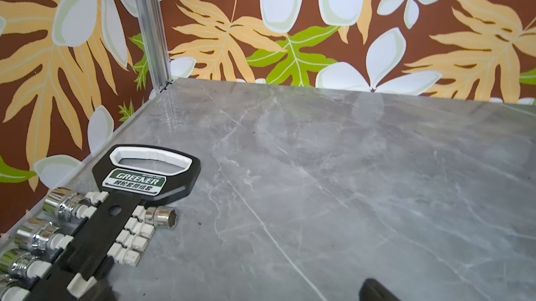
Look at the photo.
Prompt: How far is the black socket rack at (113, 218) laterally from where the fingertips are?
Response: 126 mm to the left

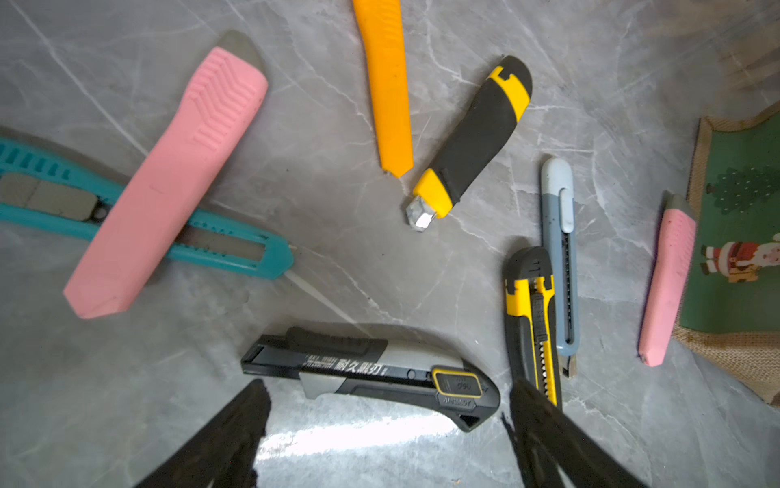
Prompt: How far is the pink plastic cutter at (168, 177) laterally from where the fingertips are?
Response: 108 mm to the left

